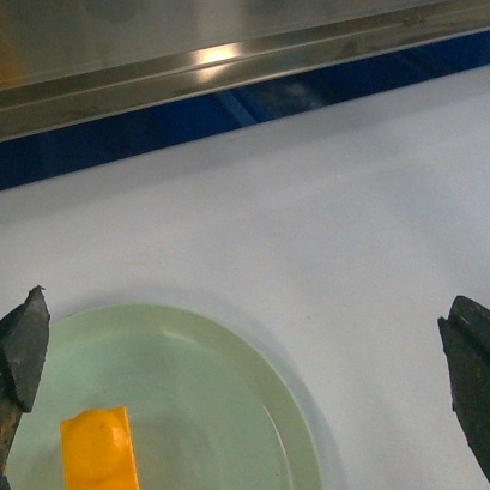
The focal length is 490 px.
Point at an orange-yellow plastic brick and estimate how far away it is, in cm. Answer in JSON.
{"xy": [100, 447], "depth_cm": 19.1}
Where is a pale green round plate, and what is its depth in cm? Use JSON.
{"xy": [225, 383], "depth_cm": 26.5}
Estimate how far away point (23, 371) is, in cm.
9.1
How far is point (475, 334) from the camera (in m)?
0.090
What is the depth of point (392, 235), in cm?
34.1
